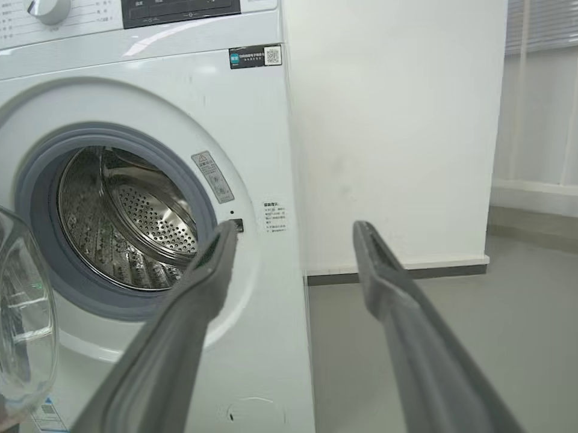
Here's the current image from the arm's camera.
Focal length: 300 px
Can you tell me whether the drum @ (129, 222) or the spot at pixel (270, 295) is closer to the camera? the spot at pixel (270, 295)
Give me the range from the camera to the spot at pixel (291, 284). 477 mm
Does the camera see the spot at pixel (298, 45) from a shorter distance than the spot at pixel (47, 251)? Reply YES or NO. NO
